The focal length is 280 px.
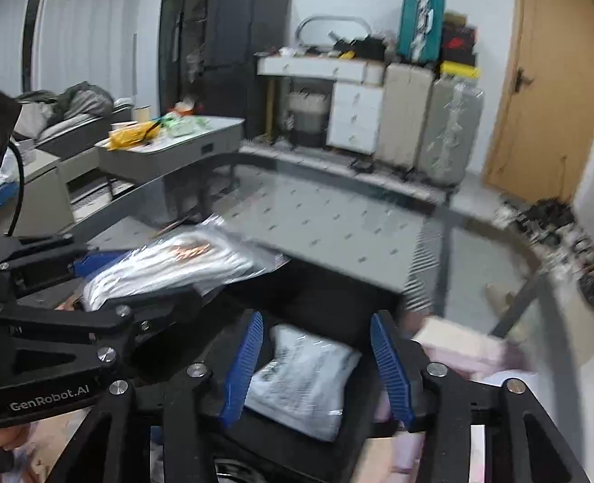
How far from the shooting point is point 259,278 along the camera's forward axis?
0.20m

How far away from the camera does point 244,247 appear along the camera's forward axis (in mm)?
166

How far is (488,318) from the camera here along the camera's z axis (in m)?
0.24

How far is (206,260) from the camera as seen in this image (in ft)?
0.48

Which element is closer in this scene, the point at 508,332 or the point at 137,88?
the point at 508,332

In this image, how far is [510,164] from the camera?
5.509 feet

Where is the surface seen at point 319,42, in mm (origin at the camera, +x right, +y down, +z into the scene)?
(152, -1639, 1851)

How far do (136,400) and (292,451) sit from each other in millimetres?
110

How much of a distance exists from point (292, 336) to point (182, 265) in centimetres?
9.4

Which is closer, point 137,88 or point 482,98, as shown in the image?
point 482,98

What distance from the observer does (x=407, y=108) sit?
5.017 feet

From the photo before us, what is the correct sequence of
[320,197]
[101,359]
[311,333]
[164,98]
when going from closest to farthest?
[101,359]
[311,333]
[320,197]
[164,98]

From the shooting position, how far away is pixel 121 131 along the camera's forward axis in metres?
0.93

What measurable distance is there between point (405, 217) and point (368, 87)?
1.54 metres

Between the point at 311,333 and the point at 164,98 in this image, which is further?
the point at 164,98

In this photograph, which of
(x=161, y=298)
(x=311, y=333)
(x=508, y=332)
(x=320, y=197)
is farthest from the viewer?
(x=320, y=197)

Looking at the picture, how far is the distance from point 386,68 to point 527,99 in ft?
3.84

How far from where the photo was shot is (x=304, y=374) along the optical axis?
17.2cm

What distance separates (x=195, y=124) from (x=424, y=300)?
1.25m

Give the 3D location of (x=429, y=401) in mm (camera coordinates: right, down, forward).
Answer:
(35, 44, 60)

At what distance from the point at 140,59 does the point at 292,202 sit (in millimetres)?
3271

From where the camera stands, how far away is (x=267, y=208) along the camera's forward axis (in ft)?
1.43

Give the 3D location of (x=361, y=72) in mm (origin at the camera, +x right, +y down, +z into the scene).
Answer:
(405, -1119, 1554)
